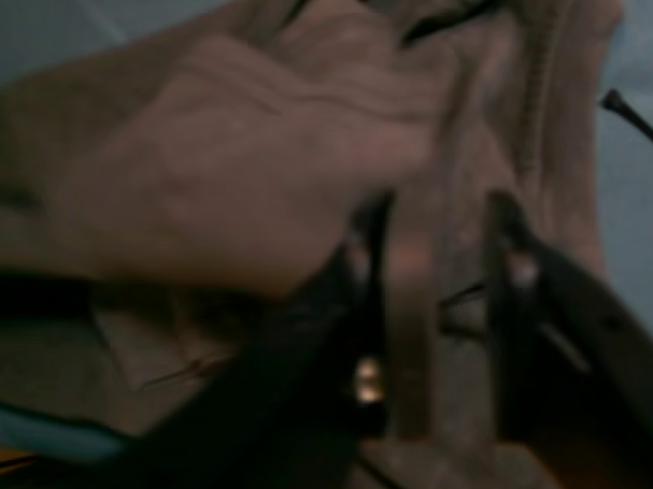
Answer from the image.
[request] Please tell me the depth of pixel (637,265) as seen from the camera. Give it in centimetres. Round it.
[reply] 19 centimetres
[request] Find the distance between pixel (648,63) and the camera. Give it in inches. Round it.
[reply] 8 inches
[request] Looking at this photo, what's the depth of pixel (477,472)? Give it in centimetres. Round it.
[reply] 17 centimetres
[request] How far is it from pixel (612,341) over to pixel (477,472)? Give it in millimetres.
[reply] 119 millimetres
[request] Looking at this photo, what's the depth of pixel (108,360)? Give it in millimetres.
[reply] 256 millimetres
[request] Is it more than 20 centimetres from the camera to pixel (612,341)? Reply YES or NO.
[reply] NO
